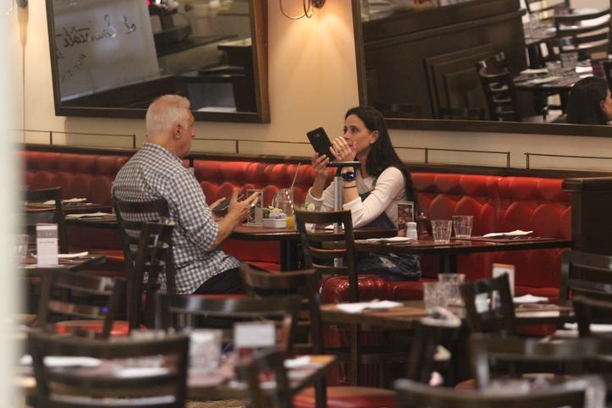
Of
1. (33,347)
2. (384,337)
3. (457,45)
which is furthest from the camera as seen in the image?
(457,45)

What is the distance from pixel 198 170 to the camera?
1792cm

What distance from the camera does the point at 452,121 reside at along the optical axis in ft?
51.5

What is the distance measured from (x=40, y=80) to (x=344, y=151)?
8071 mm

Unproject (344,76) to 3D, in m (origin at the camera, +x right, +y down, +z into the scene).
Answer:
(0.26, -0.87, 17.25)

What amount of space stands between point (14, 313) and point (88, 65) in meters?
16.1

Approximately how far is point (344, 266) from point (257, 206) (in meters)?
0.89

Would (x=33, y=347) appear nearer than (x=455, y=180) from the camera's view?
Yes

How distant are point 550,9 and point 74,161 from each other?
6036 mm

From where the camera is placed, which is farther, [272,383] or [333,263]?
[333,263]

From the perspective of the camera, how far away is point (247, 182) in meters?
17.4

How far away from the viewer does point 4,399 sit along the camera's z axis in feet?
13.4

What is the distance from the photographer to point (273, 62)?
18125 mm

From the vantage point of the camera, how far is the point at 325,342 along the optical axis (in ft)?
42.2

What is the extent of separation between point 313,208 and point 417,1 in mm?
2357

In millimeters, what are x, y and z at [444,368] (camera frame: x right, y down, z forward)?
(570, 676, 10367)

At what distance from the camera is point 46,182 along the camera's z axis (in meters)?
19.8

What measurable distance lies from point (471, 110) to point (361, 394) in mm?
6758

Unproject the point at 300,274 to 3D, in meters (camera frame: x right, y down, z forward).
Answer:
(-0.02, 0.24, 8.69)

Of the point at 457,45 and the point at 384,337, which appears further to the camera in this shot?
the point at 457,45

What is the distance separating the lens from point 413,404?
585 centimetres

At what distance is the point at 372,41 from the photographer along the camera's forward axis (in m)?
16.5

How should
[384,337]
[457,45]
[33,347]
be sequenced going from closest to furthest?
[33,347] < [384,337] < [457,45]
